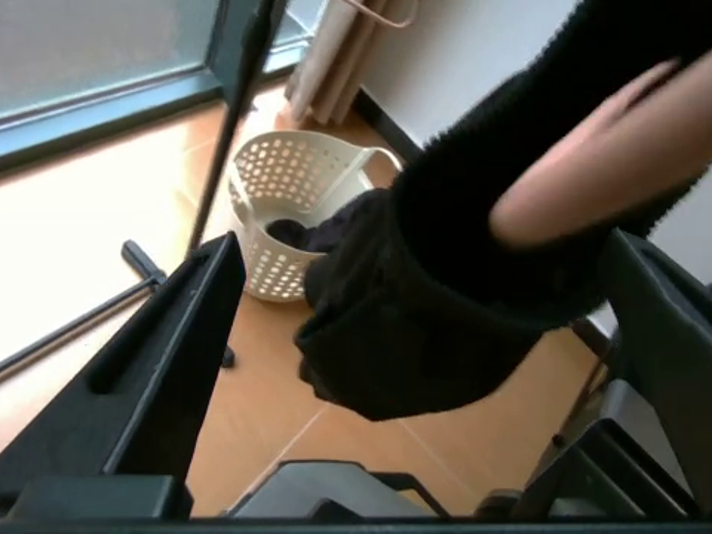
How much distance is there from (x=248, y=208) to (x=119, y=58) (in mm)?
641

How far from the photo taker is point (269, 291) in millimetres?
1227

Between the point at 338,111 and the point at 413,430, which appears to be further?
the point at 338,111

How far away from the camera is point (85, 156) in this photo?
50.60 inches

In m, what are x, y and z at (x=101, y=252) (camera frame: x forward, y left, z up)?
(1.176, 0.598, 0.033)

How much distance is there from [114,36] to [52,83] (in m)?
0.190

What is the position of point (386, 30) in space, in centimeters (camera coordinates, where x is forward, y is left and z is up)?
(143.5, -9.3, 70.9)

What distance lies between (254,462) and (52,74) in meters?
1.032

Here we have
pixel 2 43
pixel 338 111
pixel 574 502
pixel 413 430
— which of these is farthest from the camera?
pixel 338 111

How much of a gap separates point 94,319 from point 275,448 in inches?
19.45

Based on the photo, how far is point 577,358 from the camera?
172.1 cm

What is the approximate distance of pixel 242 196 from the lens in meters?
1.014

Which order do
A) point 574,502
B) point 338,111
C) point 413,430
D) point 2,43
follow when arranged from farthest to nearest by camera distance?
1. point 338,111
2. point 413,430
3. point 2,43
4. point 574,502

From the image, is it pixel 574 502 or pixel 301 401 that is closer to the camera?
pixel 574 502

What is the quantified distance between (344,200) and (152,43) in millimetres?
677

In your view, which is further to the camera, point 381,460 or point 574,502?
point 381,460

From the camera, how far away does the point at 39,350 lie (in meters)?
1.021

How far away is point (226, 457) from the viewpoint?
107.2 cm

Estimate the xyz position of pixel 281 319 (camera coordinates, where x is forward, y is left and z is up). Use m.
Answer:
(1.299, 0.196, -0.139)

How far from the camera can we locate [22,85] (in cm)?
116.1

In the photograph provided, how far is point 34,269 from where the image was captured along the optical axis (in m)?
1.098

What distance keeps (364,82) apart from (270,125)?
34.5 cm

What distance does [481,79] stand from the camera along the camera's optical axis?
1.325 meters
